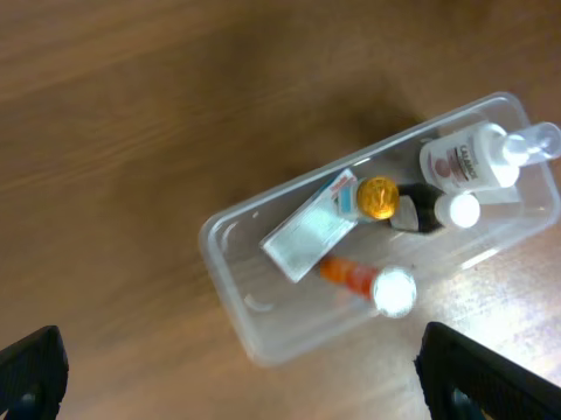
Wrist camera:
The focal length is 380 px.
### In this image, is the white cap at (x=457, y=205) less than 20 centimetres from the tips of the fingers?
no

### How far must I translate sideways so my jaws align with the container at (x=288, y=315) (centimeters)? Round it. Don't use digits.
right: five centimetres

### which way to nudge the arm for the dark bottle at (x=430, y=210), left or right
right

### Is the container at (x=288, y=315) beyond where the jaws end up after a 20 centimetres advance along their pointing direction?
yes

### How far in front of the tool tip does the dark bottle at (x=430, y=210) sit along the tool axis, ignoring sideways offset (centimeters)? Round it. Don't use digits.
twenty-four centimetres

